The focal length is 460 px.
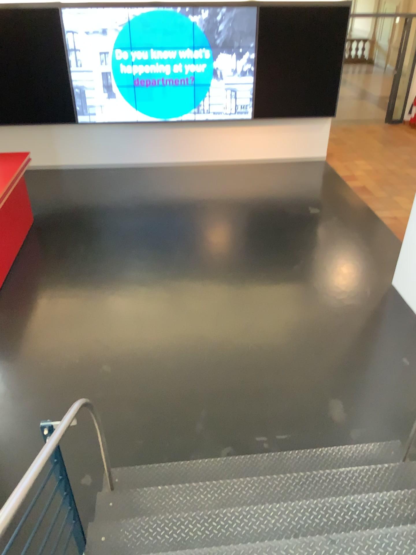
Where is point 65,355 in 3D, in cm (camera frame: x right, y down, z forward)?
(-135, 80, 439)

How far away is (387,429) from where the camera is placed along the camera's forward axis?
3.60 meters

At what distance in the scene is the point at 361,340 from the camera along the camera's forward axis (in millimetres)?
4613

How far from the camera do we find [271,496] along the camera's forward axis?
2826 millimetres

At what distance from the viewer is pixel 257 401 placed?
3.96m

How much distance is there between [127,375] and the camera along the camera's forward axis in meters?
4.20

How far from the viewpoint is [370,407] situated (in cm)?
387

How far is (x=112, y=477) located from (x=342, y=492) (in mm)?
1516

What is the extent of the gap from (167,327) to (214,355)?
0.64m

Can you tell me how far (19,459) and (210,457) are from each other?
148cm

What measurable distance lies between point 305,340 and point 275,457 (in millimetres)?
1507

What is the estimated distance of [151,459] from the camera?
3.38m

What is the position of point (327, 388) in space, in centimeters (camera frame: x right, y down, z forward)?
(106, 103, 408)

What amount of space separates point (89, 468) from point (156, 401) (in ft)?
2.66

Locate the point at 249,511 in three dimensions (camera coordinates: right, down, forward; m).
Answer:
(0.24, 1.39, 2.66)

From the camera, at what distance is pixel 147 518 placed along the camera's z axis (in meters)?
2.63

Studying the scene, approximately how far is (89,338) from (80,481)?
5.43 feet

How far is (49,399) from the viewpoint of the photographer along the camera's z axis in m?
3.93
